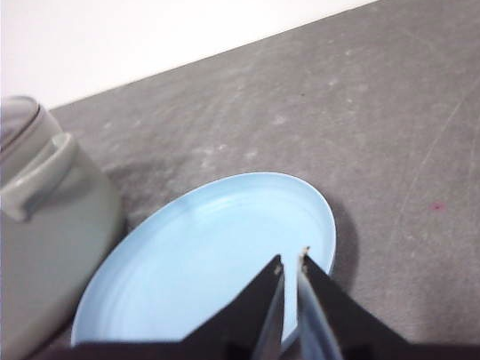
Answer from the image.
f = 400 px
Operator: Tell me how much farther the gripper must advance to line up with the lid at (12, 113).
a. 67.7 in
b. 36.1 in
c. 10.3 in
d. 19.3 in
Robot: c.
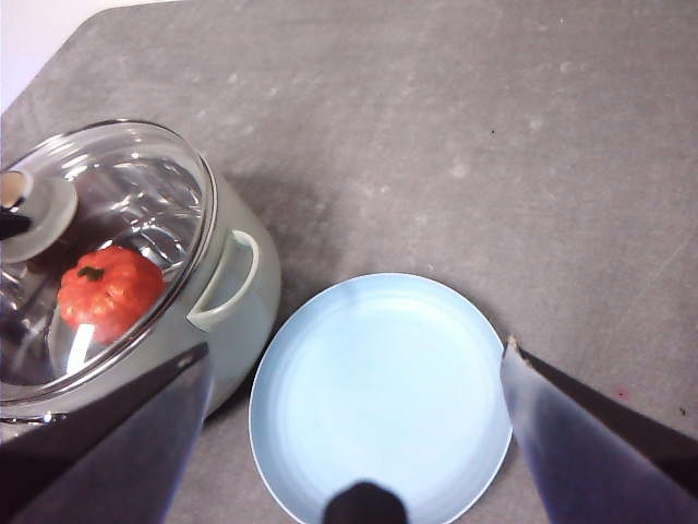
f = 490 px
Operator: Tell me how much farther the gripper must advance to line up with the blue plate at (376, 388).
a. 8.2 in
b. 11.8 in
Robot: a.
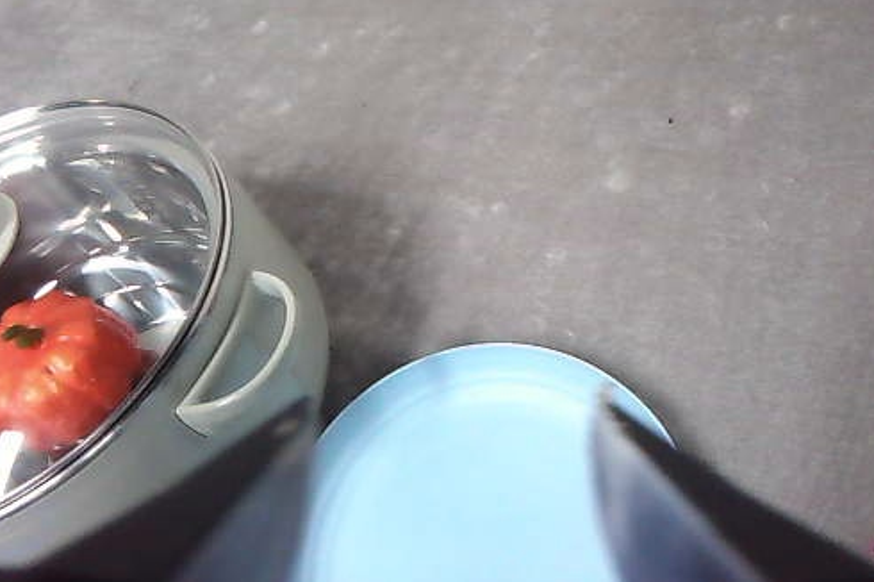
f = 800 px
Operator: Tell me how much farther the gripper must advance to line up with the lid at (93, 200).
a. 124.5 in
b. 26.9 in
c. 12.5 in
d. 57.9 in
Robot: c.
